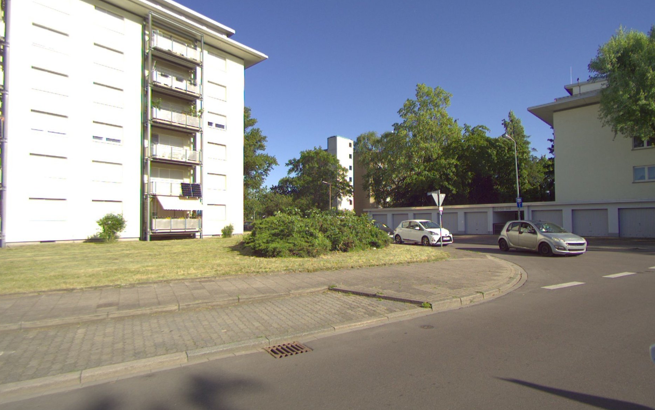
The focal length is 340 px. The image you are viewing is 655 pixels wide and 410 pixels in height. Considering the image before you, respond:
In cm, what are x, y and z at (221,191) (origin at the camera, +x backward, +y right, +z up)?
(-3304, -1008, 121)

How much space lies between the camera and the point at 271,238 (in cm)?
1231

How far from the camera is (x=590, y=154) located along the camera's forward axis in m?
32.0

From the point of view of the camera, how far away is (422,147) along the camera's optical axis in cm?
4825

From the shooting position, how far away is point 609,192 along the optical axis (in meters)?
30.9

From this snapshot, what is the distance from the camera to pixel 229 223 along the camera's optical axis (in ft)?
90.7

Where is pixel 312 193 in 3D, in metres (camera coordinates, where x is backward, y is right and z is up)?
(-63.78, -2.77, 2.04)

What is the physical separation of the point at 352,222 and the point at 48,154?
22.2 metres

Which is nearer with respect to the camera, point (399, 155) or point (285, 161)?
point (399, 155)

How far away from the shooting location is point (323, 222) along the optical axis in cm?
1395

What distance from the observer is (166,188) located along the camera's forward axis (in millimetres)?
29482

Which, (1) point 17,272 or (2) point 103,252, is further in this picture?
(2) point 103,252

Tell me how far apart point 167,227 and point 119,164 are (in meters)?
5.82

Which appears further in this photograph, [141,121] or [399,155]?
[399,155]

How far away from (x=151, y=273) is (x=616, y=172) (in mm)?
37821

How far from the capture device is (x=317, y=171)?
61.8 metres

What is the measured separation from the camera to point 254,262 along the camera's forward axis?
31.4 ft

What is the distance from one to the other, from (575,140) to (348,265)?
1313 inches

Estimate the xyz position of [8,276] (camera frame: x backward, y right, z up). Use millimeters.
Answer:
(-7557, -6917, -1480)

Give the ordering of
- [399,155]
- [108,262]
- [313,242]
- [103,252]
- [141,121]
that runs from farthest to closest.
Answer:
[399,155] → [141,121] → [103,252] → [313,242] → [108,262]

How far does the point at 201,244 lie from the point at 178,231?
1600cm

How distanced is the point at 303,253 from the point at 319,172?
2027 inches

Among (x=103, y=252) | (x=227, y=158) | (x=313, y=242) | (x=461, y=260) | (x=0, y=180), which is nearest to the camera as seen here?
(x=461, y=260)
